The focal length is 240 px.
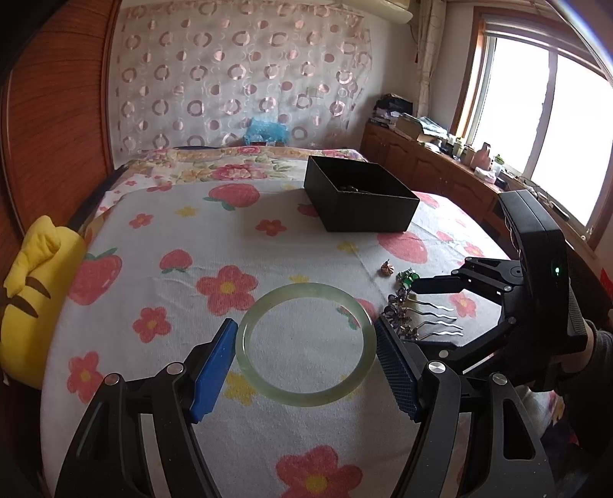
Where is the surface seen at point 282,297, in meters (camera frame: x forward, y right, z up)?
(0.130, -0.013, -0.020)

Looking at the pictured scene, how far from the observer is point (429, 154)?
1419 millimetres

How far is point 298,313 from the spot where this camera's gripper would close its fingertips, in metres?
0.06

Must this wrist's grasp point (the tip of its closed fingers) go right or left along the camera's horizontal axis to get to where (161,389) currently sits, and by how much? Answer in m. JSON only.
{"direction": "left", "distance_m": 0.047}

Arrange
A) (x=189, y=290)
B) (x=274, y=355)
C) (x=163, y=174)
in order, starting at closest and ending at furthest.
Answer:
(x=274, y=355), (x=189, y=290), (x=163, y=174)

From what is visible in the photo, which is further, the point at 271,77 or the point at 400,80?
the point at 400,80

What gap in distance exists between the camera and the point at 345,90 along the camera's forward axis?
1.73 m

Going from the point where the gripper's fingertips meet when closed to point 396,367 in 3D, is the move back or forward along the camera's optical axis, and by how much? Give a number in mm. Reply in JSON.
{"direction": "back", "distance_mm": 50}

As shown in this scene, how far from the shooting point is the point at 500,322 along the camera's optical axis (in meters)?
0.13

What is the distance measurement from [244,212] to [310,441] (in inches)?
10.35

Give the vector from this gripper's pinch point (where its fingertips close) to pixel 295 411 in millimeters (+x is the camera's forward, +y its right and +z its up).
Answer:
(2, -7, -65)

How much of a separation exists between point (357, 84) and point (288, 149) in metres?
1.18

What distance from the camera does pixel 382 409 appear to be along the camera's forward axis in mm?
139

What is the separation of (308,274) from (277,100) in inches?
81.16

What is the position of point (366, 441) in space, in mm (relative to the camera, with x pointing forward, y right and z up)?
(119, 40, -121)

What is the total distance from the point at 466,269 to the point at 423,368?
17.4 cm

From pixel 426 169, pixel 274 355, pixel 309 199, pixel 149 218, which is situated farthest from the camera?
pixel 426 169

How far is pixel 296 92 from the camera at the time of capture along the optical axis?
168.5 centimetres

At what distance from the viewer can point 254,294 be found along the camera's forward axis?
0.20m

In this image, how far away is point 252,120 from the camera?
1.77 meters

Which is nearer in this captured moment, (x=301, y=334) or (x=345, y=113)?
(x=301, y=334)

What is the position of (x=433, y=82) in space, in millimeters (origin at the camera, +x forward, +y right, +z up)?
(1498, 1204, 1681)

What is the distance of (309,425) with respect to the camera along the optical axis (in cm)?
12.6

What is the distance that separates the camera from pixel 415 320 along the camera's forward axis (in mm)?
205

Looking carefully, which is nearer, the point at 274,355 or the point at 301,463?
the point at 301,463

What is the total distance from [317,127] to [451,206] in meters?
1.85

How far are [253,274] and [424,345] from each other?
0.16 metres
